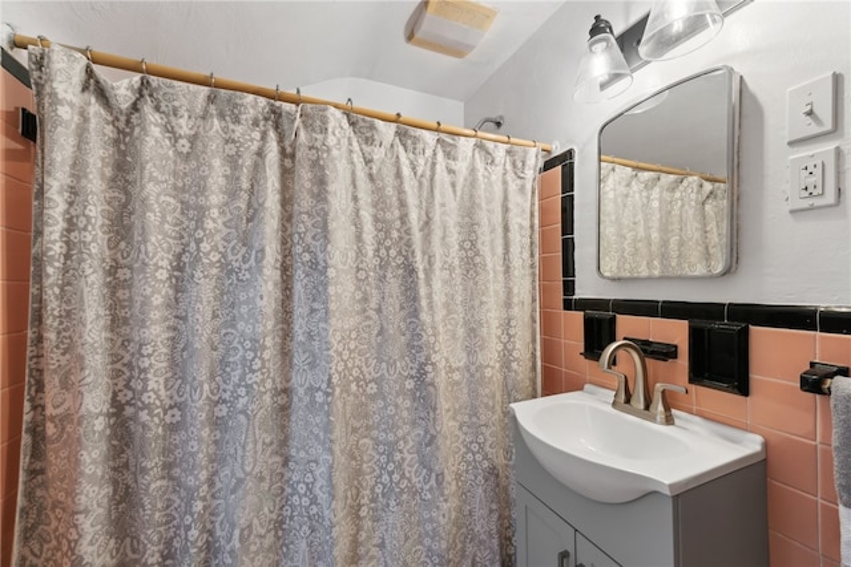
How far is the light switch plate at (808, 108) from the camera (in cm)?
75.2
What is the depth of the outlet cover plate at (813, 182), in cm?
75.0
